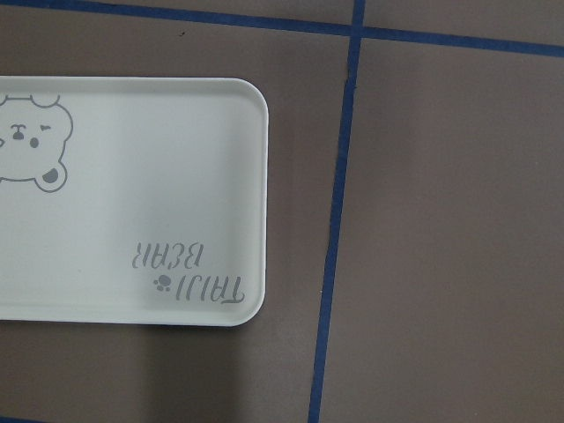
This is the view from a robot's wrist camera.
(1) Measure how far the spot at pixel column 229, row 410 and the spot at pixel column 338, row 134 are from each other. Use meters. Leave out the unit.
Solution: 0.276
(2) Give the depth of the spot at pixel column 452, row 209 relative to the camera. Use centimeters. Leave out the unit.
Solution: 37.3
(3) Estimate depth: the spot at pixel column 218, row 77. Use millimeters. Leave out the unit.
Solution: 370
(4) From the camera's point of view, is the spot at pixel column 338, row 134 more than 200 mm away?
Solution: Yep
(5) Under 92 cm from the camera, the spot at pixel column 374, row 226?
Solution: Yep
